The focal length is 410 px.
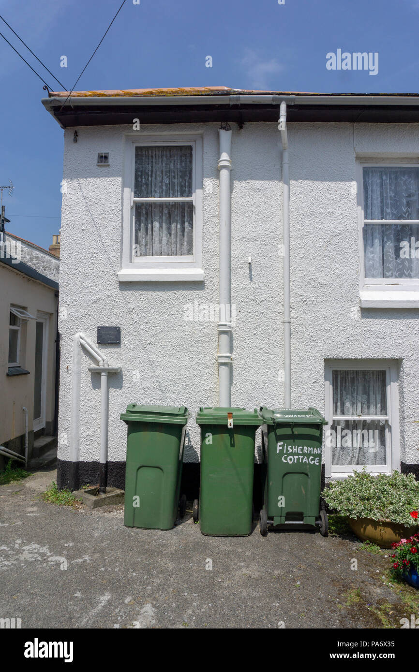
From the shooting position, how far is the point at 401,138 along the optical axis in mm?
5184

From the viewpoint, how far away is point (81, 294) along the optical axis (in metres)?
5.15

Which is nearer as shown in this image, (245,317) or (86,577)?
(86,577)

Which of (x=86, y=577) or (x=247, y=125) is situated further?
(x=247, y=125)

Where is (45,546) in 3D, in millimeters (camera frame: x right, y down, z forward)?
(-1554, 1995, 3906)

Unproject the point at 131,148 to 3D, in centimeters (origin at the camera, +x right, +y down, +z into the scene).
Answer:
(-101, -245, 536)

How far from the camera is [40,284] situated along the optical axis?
26.0 feet

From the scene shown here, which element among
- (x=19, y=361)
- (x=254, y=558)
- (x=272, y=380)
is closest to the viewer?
(x=254, y=558)

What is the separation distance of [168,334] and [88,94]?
3097mm

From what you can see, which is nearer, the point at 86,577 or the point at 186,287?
the point at 86,577

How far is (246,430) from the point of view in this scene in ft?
13.7

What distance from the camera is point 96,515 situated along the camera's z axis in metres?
4.57

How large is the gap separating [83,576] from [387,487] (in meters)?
3.00

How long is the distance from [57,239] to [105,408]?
37.5 feet

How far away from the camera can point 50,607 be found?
2967 millimetres

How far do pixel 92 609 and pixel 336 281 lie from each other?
4.13 m

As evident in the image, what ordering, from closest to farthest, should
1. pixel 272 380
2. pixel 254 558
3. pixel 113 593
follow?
pixel 113 593, pixel 254 558, pixel 272 380

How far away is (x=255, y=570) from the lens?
354 cm

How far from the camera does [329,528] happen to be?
4.40 m

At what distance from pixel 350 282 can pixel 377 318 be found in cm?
54

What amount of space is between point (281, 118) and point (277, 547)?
4699 millimetres

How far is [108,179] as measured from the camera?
206 inches

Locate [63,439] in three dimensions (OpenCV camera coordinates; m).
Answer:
(-1.83, 1.30, 5.16)
